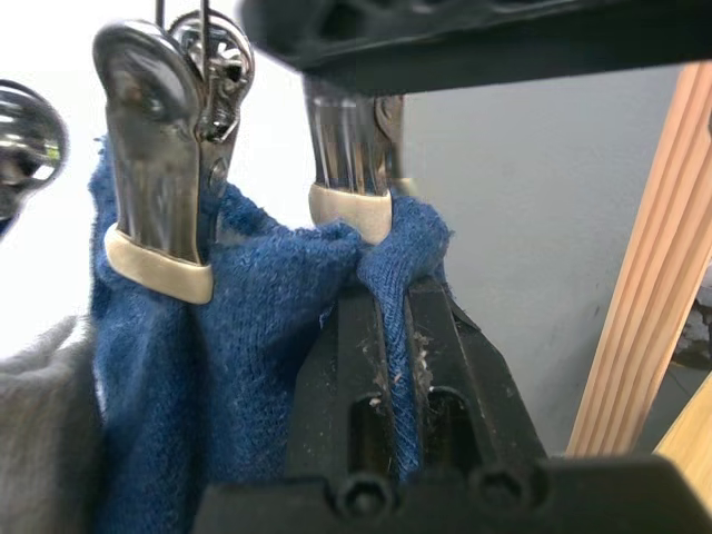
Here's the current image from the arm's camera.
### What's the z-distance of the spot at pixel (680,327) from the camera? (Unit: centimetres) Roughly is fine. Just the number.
26

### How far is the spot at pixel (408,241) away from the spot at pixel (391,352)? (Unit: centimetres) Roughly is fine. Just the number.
3

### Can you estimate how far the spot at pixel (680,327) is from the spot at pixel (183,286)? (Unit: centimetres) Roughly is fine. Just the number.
29

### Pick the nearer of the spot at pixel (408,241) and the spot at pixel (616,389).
spot at pixel (408,241)

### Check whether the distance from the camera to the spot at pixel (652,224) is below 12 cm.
No

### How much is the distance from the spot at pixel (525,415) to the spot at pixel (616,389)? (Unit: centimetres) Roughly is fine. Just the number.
29

